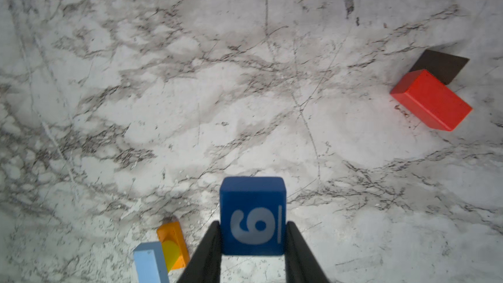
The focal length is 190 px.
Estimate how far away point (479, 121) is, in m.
0.22
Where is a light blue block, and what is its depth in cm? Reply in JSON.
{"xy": [149, 261], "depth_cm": 22.4}
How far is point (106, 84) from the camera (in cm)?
28.0
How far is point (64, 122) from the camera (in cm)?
29.6
